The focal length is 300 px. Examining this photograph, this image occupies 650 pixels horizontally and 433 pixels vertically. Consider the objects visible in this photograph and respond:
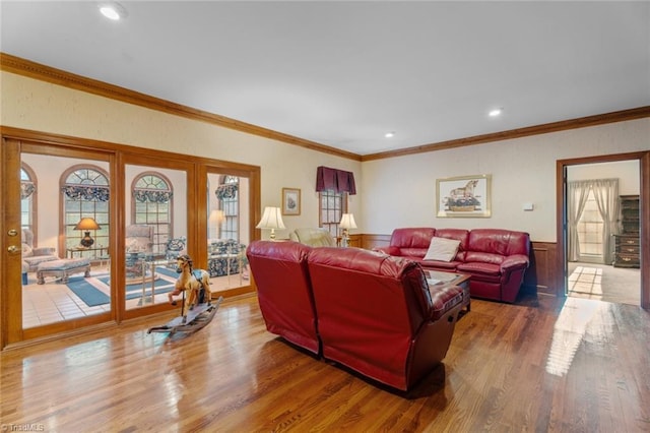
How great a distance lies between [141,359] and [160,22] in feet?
8.92

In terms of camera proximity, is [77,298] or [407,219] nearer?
[77,298]

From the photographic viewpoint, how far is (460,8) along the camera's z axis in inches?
80.7

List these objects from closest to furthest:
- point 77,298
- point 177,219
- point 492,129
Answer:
1. point 77,298
2. point 177,219
3. point 492,129

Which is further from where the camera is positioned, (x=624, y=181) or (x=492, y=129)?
(x=624, y=181)

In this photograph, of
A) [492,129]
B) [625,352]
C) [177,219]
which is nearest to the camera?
[625,352]

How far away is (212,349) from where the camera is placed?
2.76 m

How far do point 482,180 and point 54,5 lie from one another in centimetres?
579

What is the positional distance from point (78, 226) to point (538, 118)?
609 cm

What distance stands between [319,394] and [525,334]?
2345mm

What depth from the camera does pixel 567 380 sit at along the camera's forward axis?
7.29 ft

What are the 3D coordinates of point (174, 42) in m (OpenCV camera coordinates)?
(-1.24, -1.43, 2.44)

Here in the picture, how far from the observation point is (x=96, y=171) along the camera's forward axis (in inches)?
128

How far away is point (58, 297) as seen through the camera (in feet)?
10.2

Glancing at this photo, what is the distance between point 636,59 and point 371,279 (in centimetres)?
328

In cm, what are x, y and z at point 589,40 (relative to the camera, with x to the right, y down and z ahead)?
(216, -144, 242)

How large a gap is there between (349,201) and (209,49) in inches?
180

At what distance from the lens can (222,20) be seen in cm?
219

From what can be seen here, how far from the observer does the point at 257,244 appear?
2762mm

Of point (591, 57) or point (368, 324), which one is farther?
point (591, 57)

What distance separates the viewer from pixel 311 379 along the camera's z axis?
89.3 inches

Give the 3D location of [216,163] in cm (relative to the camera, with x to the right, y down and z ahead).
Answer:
(-154, -76, 423)

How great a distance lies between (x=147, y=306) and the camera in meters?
3.63
